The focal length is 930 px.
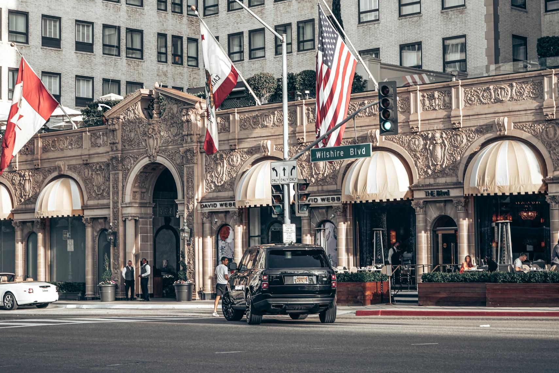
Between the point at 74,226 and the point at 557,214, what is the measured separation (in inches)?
920

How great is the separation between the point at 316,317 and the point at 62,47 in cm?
3682

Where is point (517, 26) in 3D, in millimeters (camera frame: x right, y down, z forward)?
(11783, -7892, 45961)

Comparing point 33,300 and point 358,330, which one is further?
point 33,300

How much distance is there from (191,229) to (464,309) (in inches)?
604

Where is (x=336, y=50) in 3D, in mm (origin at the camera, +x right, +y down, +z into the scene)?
(1813, -4342, 29657)

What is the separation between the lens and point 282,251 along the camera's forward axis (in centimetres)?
2215

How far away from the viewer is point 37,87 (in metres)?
39.5

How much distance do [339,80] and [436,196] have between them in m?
5.40

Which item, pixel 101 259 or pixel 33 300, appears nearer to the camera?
pixel 33 300

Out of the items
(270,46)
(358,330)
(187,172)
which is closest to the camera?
(358,330)

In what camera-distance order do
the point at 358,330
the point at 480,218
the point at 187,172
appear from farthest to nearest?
the point at 187,172 → the point at 480,218 → the point at 358,330

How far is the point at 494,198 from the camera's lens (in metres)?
31.4

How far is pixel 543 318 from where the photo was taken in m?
22.8

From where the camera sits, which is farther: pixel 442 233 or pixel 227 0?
pixel 227 0

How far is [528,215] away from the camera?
30.9 meters

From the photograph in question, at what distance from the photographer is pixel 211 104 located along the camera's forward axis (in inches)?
1295

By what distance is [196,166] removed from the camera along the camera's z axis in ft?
125

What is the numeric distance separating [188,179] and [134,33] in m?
24.6

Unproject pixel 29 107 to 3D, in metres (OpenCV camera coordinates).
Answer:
(-10.70, -3.39, 39.55)

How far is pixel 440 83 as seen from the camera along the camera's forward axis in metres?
32.0

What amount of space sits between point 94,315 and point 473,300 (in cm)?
1175

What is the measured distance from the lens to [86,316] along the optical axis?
1140 inches
